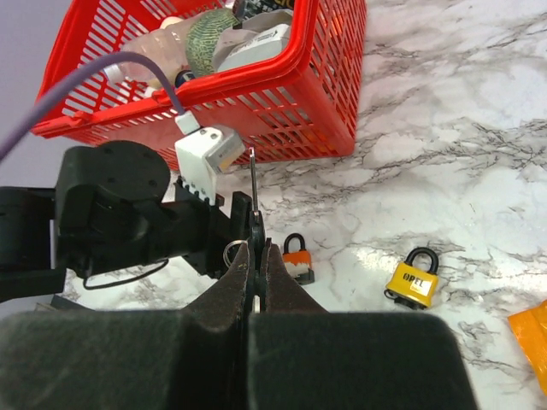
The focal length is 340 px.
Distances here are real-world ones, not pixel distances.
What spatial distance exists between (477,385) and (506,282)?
10.8cm

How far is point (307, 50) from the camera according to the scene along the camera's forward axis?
26.7cm

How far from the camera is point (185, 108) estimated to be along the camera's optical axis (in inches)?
12.99

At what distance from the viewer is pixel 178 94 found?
30.6cm

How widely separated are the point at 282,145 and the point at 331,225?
127 millimetres

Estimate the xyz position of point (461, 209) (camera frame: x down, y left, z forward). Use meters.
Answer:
(0.003, -0.213, 0.384)

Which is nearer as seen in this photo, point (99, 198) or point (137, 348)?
point (137, 348)

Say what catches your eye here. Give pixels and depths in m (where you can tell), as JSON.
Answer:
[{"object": "yellow padlock", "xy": [414, 277], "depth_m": 0.363}, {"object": "key", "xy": [254, 183]}]

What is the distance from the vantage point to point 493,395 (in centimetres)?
32.2

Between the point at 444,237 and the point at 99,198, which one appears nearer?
the point at 99,198

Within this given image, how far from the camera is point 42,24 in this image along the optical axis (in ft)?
2.429

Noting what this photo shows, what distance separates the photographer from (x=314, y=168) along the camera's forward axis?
499mm

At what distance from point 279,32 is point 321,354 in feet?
1.196

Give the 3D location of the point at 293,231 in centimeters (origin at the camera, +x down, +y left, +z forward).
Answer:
(3.6, -2.6, 48.6)

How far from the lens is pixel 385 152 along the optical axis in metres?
0.450

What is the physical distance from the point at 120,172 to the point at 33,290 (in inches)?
4.54

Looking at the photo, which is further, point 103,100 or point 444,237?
point 103,100

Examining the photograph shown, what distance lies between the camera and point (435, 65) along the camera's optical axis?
45.0 centimetres
